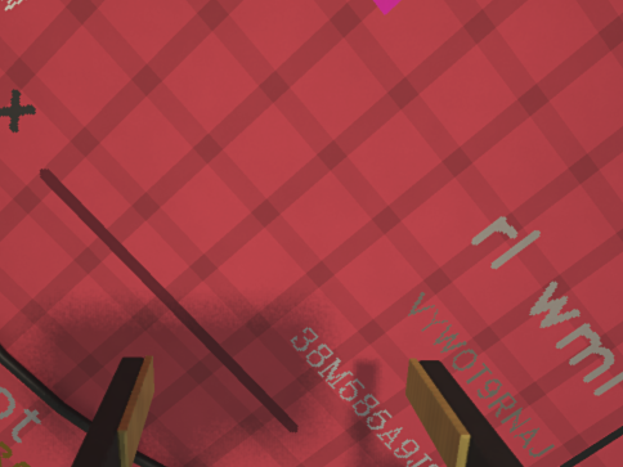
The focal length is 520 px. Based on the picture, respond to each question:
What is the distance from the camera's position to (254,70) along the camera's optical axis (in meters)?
0.162

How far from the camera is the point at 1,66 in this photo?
15.2 cm

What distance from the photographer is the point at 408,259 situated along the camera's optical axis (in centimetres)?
18.1

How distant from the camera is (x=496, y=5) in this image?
0.167 meters

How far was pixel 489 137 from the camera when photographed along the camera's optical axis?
0.574 ft

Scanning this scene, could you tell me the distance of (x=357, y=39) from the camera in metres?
0.164

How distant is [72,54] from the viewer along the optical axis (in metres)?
0.154

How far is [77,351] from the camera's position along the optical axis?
17.5cm

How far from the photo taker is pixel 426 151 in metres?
0.174

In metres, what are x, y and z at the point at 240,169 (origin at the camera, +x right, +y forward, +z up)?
(-0.023, 0.168, 0.021)
